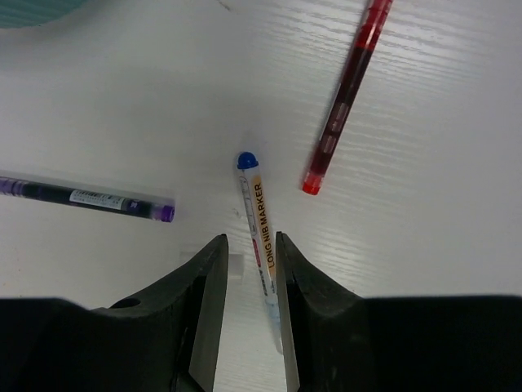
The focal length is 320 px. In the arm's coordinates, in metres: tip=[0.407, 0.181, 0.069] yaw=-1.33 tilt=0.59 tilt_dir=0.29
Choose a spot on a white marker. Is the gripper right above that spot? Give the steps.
White marker: at (262, 233)
Spot straight below the gripper: (255, 215)
Error right in the image ≈ 0.003 m
Error up in the image ≈ -0.011 m
Image right, in the arm's axes = (cos(yaw), sin(yaw)) = (cos(-1.33), sin(-1.33)) = (0.238, -0.971)
Image up, in the arm's axes = (-sin(yaw), cos(yaw)) = (0.971, 0.238)
Move = error right × image right + error up × image up = 0.003 × (0.238, -0.971) + (-0.011) × (0.971, 0.238) = (-0.010, -0.006) m
Target = tip + move = (0.407, 0.181) + (-0.010, -0.006) = (0.397, 0.175) m
Length of the move = √((-0.010)² + (-0.006)²) = 0.012 m
Lined up (within 0.02 m)? 0.012 < 0.02, so yes
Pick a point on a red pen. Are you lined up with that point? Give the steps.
Red pen: at (378, 11)
Spot straight below the gripper: (255, 215)
Error right in the image ≈ 0.059 m
Error up in the image ≈ 0.100 m
Image right, in the arm's axes = (cos(yaw), sin(yaw)) = (cos(-1.33), sin(-1.33)) = (0.238, -0.971)
Image up, in the arm's axes = (-sin(yaw), cos(yaw)) = (0.971, 0.238)
Move = error right × image right + error up × image up = 0.059 × (0.238, -0.971) + 0.100 × (0.971, 0.238) = (0.111, -0.033) m
Target = tip + move = (0.407, 0.181) + (0.111, -0.033) = (0.518, 0.148) m
Length of the move = √(0.111² + (-0.033)²) = 0.116 m
Lined up (within 0.02 m)? 0.116 ≥ 0.02, so no
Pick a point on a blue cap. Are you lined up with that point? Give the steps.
Blue cap: at (247, 161)
Spot straight below the gripper: (255, 215)
Error right in the image ≈ -0.004 m
Error up in the image ≈ 0.031 m
Image right, in the arm's axes = (cos(yaw), sin(yaw)) = (cos(-1.33), sin(-1.33)) = (0.238, -0.971)
Image up, in the arm's axes = (-sin(yaw), cos(yaw)) = (0.971, 0.238)
Move = error right × image right + error up × image up = -0.004 × (0.238, -0.971) + 0.031 × (0.971, 0.238) = (0.029, 0.011) m
Target = tip + move = (0.407, 0.181) + (0.029, 0.011) = (0.436, 0.192) m
Length of the move = √(0.029² + 0.011²) = 0.031 m
Lined up (within 0.02 m)? 0.031 ≥ 0.02, so no
